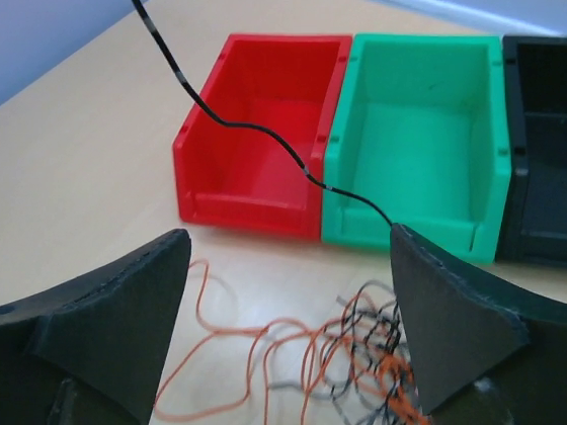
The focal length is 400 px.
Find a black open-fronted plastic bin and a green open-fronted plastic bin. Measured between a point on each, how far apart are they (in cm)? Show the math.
Black open-fronted plastic bin: pixel (565, 83), depth ≈ 33.4 cm
Green open-fronted plastic bin: pixel (418, 144), depth ≈ 36.8 cm
Offset in the image plane ≈ 12.5 cm
Depth offset = 36.8 − 33.4 = 3.4 cm
Straight-line distance = √(offset in the image plane² + depth offset²) = √(12.5² + 3.4²) = 13.0 cm
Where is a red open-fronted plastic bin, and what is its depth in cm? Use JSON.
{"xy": [238, 179], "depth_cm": 37.5}
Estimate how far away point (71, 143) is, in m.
0.45
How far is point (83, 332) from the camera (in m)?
0.08
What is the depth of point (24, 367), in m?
0.06
